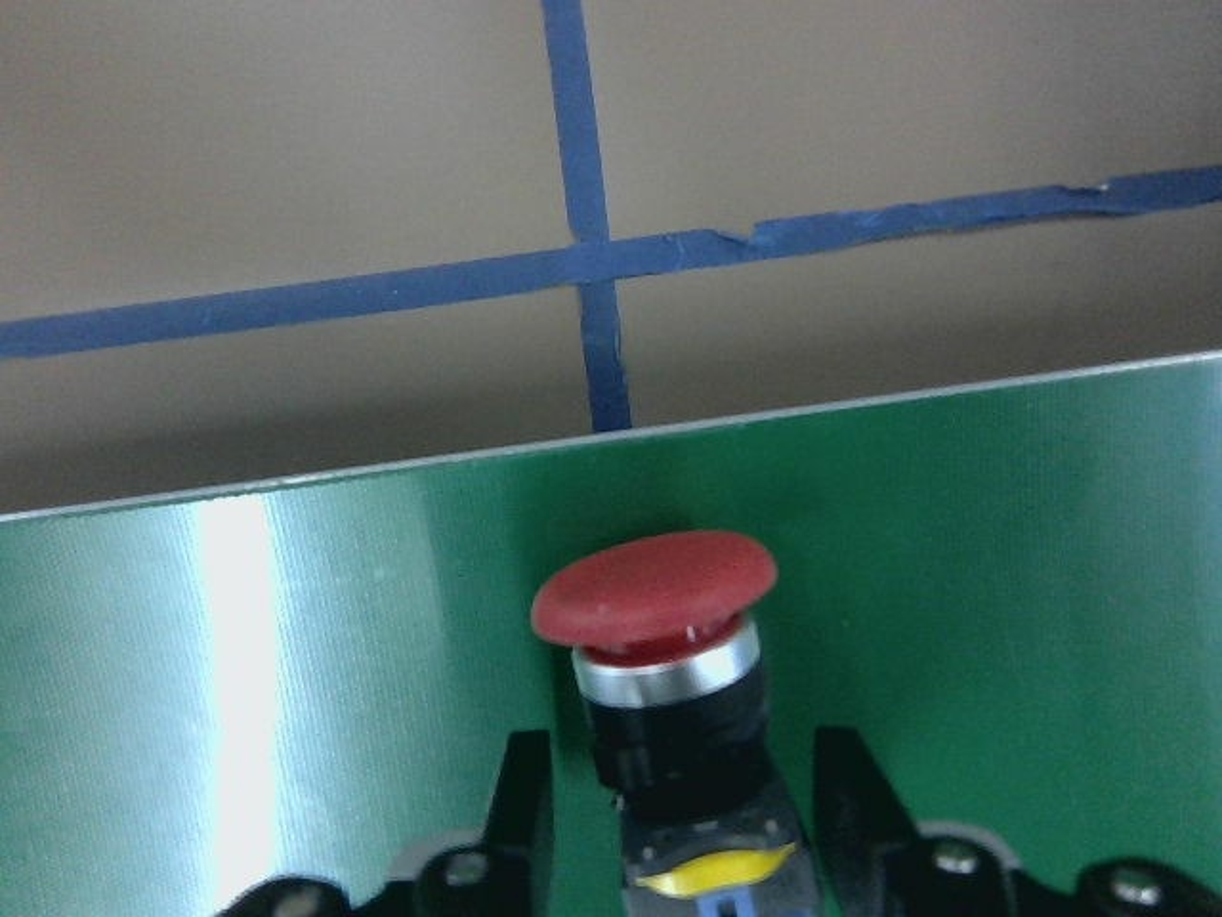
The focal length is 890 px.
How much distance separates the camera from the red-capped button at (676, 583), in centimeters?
14.2cm.
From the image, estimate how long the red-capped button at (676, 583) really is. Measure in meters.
0.042m.
